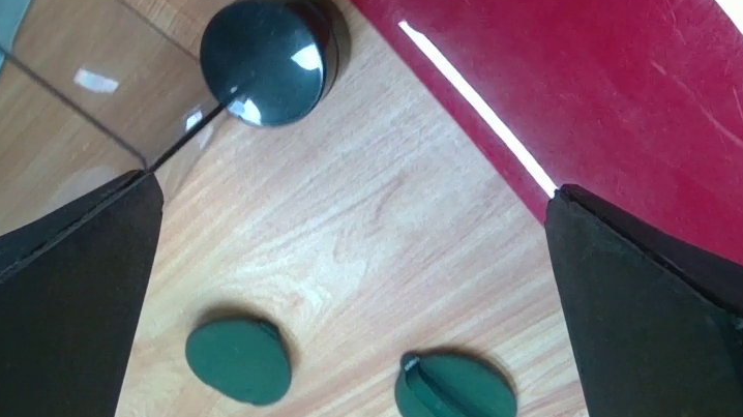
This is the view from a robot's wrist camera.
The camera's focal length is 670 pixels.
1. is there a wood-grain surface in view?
Yes
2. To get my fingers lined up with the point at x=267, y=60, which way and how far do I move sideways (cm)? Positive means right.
-2.7
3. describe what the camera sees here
Two dark gripper fingers over a light wood-grain surface with two green pieces, a glossy black round object, a clear see-through item at the upper left and a shiny dark red panel at the upper right.
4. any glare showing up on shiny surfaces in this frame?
Yes, some bright reflections
